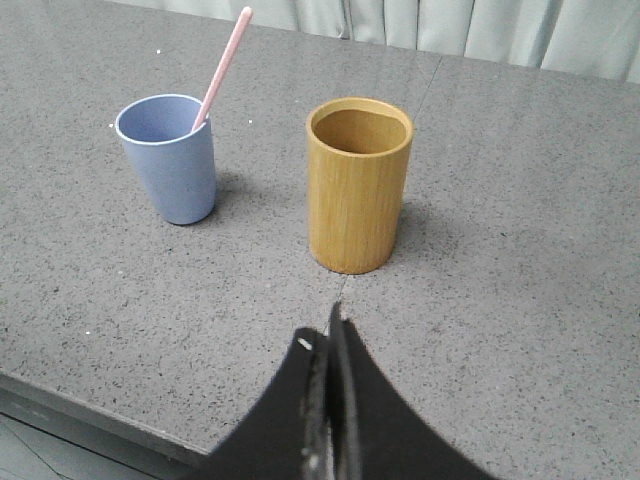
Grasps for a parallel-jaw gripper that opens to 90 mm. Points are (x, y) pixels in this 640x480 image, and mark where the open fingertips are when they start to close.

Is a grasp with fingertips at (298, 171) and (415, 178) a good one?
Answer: Yes

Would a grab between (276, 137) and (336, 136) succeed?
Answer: No

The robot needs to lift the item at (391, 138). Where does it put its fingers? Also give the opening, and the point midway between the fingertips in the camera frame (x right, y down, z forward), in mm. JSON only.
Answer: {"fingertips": [[302, 154], [414, 160]], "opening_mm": 90, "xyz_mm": [33, -57, 394]}

